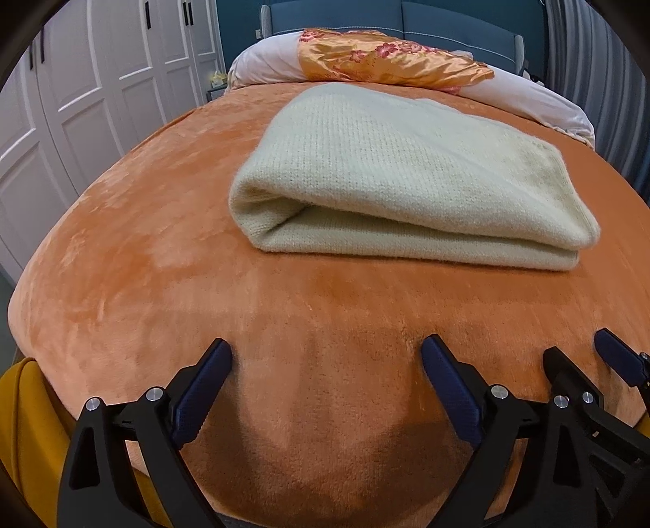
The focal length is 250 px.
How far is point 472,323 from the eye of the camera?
0.11 metres

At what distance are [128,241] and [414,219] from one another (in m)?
0.22

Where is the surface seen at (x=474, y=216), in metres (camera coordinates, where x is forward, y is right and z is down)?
(0.104, 0.072, -0.027)

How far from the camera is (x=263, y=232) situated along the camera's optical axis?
0.436 ft

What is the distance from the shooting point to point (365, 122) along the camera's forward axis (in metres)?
0.12

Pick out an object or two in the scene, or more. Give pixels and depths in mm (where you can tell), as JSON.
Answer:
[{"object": "orange floral satin cloth", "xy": [389, 61], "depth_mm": 633}, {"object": "orange fleece bed cover", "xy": [162, 243], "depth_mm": 159}, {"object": "blue headboard", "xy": [447, 20]}, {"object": "cream knitted garment", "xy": [406, 178], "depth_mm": 106}]

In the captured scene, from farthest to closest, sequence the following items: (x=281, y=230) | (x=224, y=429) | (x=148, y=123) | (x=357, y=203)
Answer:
(x=148, y=123) > (x=281, y=230) > (x=357, y=203) > (x=224, y=429)

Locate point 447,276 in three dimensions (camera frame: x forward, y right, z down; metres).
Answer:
(0.127, 0.067, 0.002)

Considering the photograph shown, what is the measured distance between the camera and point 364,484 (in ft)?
0.22

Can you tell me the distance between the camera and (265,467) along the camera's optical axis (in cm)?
7.2

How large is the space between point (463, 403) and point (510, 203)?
0.323 ft

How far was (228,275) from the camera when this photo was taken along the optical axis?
13.5cm

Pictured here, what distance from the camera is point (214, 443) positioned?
7.7 cm

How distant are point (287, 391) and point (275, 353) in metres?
0.02

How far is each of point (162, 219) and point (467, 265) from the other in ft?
0.76

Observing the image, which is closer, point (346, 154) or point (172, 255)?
point (346, 154)

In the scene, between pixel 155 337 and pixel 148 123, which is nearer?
pixel 155 337

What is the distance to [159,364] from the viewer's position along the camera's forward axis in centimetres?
9.9
